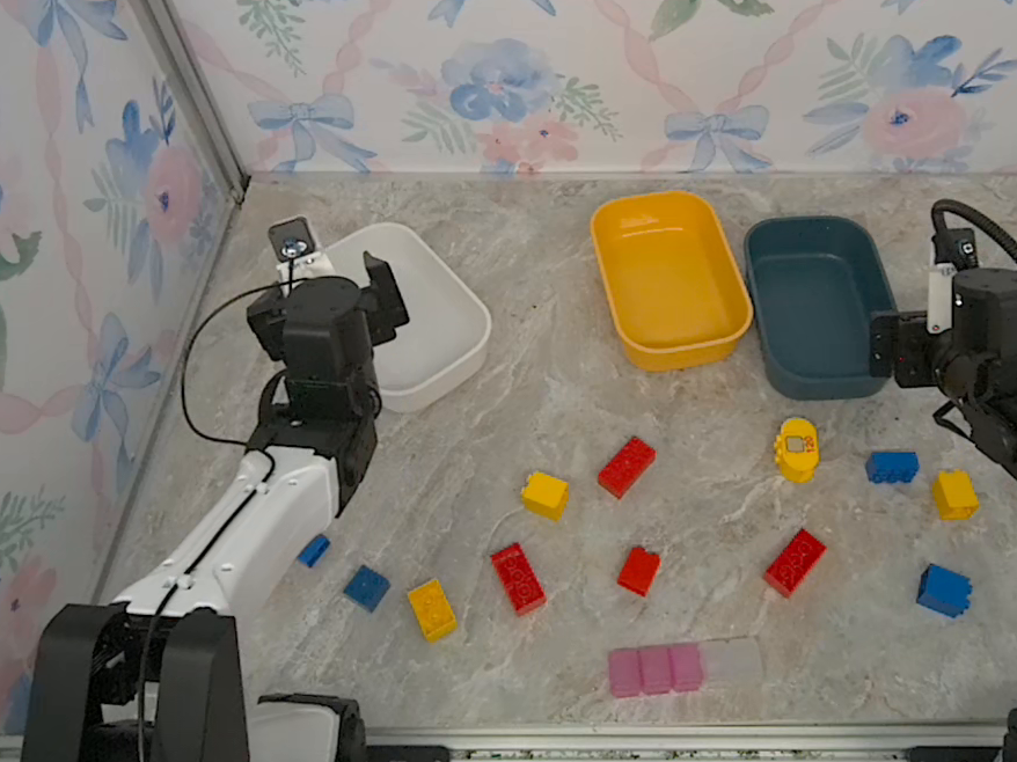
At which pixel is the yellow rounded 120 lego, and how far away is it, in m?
(798, 438), 0.945 m
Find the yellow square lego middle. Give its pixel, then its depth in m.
(543, 495), 0.909 m
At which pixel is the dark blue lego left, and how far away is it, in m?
(367, 587), 0.858 m
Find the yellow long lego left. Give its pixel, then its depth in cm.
(430, 598), 84.8 cm
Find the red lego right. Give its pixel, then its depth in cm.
(803, 548), 88.0 cm
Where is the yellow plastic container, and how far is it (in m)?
(670, 273), 1.167 m
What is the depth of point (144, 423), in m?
1.048
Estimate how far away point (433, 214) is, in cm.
119.2
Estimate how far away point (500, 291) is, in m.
1.110
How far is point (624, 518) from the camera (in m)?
0.921
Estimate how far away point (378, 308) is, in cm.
78.5
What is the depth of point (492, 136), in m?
1.214
